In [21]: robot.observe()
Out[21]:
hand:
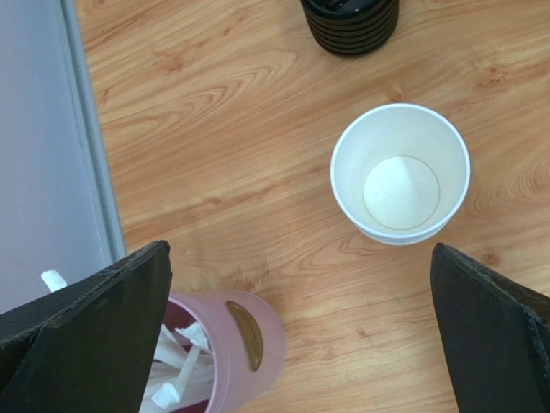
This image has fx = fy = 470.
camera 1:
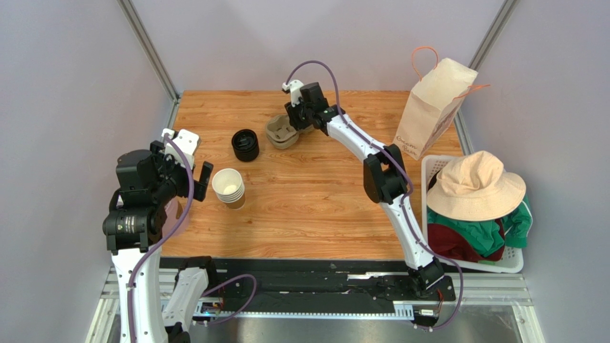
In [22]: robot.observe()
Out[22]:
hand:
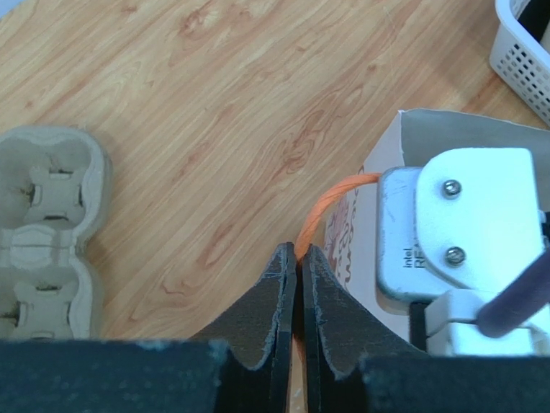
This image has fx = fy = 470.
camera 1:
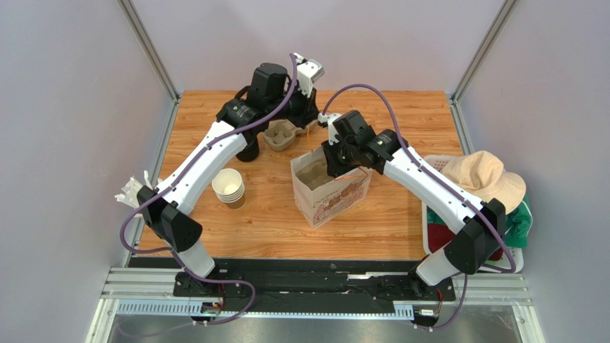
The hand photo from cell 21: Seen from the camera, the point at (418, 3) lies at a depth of 46.1 cm.
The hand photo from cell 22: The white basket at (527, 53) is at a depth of 44.7 cm.
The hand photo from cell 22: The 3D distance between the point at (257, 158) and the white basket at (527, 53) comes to 29.2 cm.
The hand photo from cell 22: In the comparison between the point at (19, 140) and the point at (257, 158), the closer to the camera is the point at (19, 140).
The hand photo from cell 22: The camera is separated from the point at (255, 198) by 48.4 cm.
